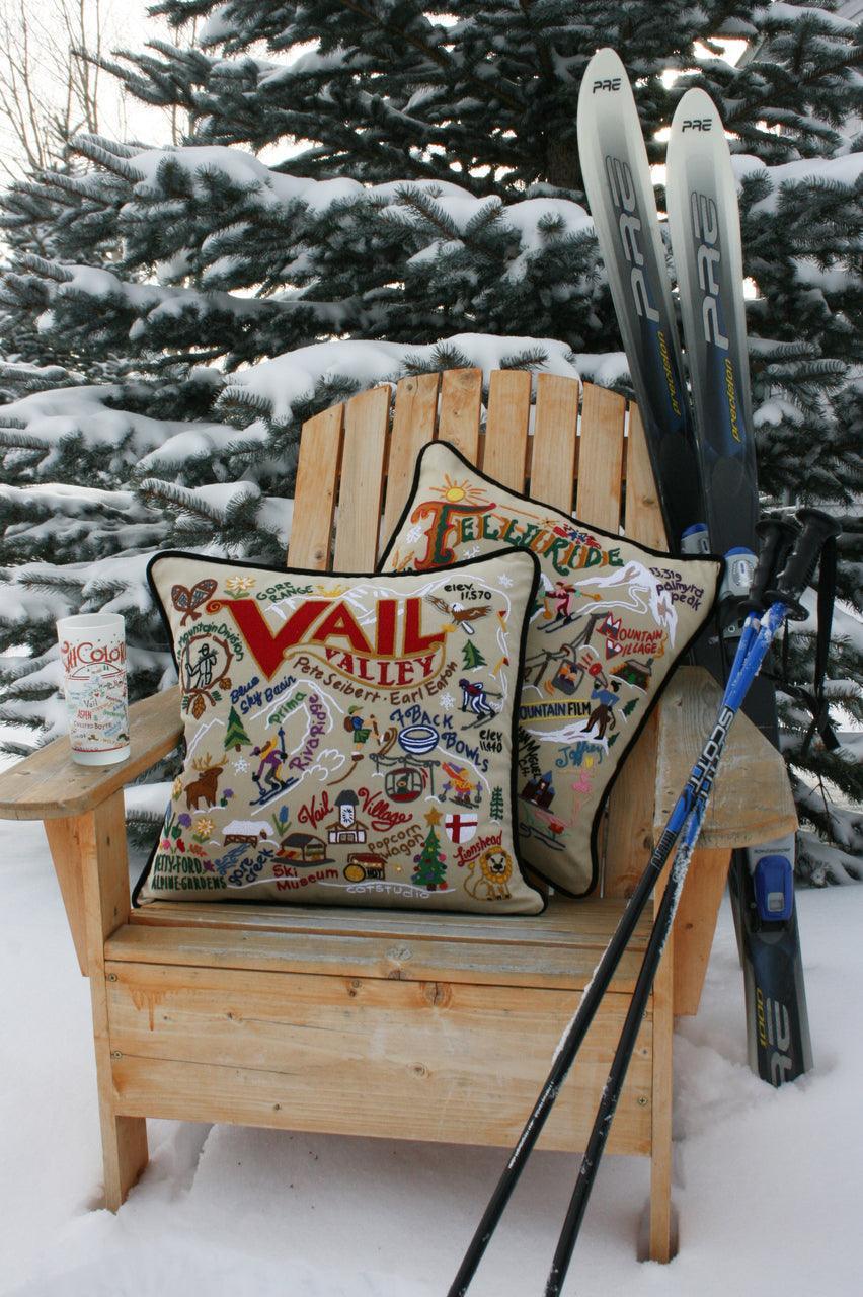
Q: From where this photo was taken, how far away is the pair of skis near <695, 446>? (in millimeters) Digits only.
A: 2305
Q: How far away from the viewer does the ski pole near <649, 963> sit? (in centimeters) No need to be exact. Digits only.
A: 138
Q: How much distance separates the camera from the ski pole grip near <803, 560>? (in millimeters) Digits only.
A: 1531
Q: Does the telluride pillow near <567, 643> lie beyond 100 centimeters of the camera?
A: Yes.
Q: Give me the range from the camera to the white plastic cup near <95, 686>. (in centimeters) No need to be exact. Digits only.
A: 162
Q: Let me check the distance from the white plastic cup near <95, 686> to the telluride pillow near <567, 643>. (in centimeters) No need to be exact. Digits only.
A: 62
